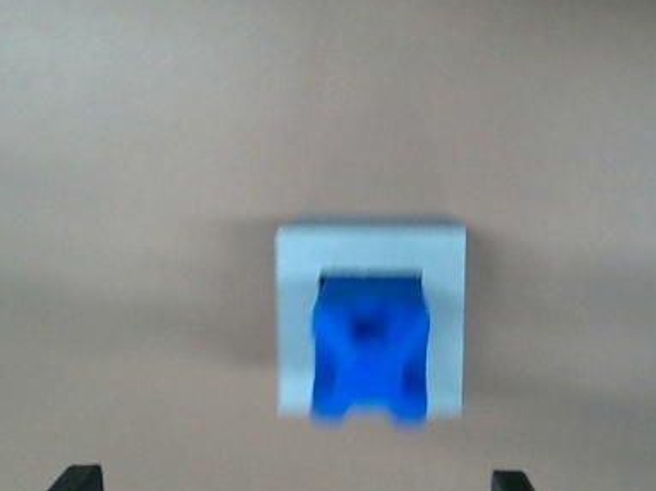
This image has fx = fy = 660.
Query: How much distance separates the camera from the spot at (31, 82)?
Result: Approximately 0.398m.
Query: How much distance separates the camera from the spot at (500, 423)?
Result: Approximately 0.404m.
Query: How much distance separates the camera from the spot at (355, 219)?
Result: Approximately 0.394m.
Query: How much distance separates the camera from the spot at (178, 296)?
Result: Approximately 0.409m.
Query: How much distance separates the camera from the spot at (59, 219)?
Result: Approximately 0.408m.
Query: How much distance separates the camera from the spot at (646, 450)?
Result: Approximately 0.399m.
